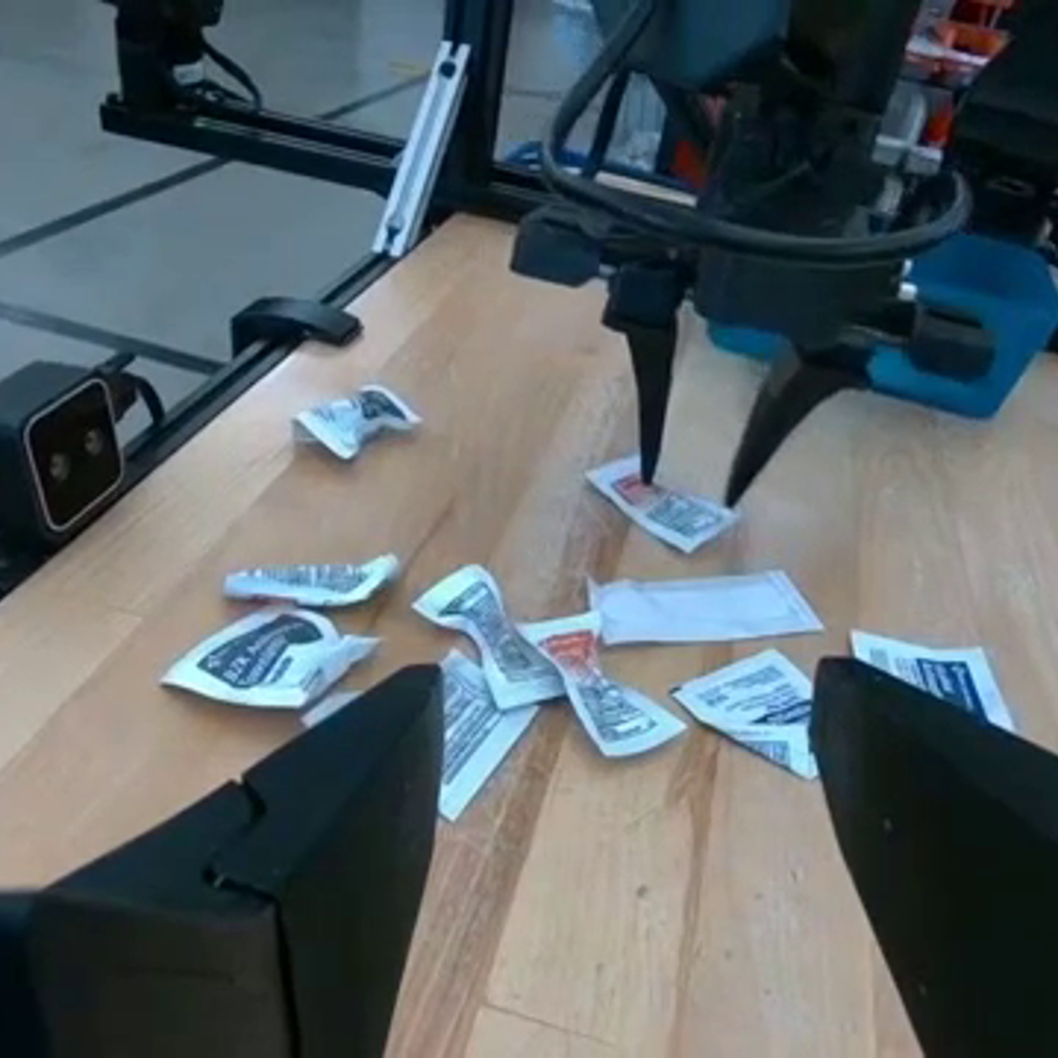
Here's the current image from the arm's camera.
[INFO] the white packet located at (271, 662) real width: 5 cm.
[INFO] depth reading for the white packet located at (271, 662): 29 cm.
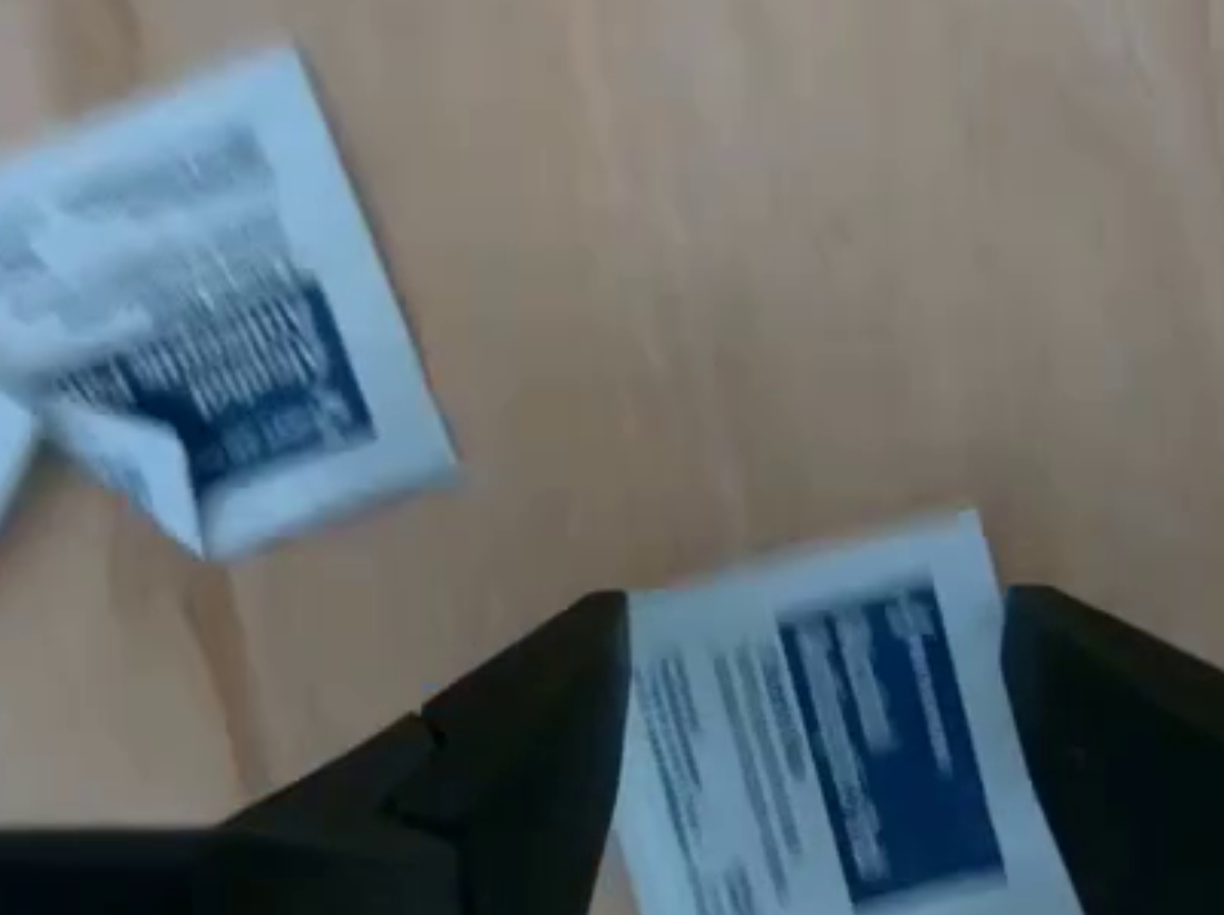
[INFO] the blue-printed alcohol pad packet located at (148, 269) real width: 4 cm.
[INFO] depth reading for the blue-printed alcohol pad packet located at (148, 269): 11 cm.
